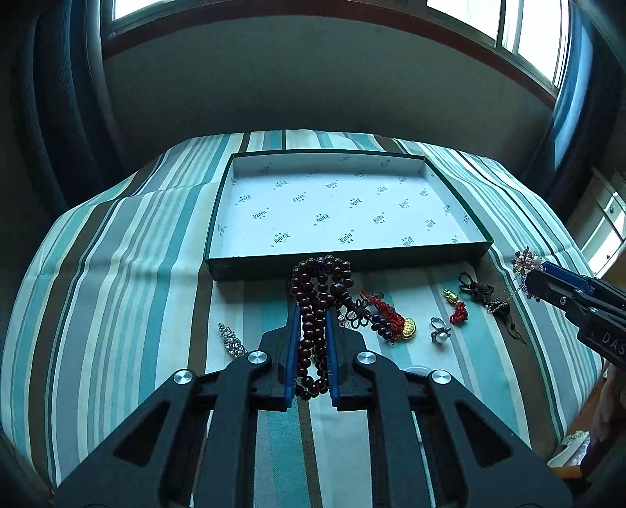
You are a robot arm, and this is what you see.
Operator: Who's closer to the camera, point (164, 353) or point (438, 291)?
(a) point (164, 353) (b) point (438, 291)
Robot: a
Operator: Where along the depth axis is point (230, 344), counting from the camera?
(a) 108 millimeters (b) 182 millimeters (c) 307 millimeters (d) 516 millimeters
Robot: b
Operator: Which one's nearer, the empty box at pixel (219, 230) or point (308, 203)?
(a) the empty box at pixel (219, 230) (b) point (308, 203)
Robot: a
